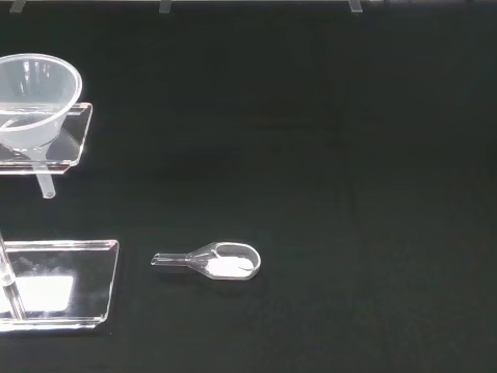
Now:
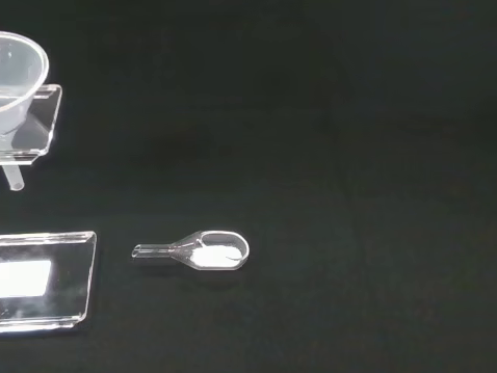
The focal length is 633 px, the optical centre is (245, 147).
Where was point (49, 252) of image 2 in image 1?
[75, 258]
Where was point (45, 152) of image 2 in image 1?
[76, 163]
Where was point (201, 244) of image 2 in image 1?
[215, 255]
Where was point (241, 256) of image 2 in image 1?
[253, 267]
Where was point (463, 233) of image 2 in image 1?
[466, 252]
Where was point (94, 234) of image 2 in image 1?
[116, 242]
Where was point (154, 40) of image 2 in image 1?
[179, 62]
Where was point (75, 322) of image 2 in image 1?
[97, 323]
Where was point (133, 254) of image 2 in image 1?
[152, 261]
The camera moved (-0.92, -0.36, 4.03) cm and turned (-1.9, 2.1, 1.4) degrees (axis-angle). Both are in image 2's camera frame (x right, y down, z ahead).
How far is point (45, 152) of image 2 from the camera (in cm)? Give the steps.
In image 1: (76, 163)
Lens distortion: small
Corrected for the turn = (76, 163) rotated by (1.9, -2.1, -1.4) degrees = (51, 147)
Parallax in x = 51 - 45 = 6 px, too small to triangulate
Estimated depth ~ 42.2 cm
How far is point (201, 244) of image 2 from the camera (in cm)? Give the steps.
In image 1: (215, 255)
Lens distortion: small
Corrected for the turn = (215, 255) rotated by (1.9, -2.1, -1.4) degrees = (194, 235)
Parallax in y = 235 - 244 = -9 px, too small to triangulate
Estimated depth ~ 58.3 cm
